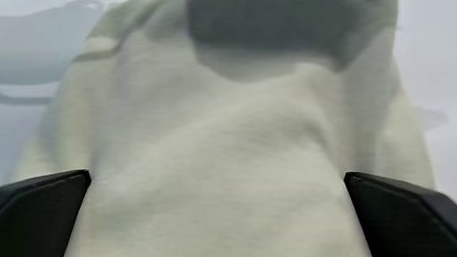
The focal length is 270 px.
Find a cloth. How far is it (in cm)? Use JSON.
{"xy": [218, 104], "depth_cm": 9.5}
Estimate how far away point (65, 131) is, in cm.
10.1
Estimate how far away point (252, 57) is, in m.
0.10
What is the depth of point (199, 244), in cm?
7.0
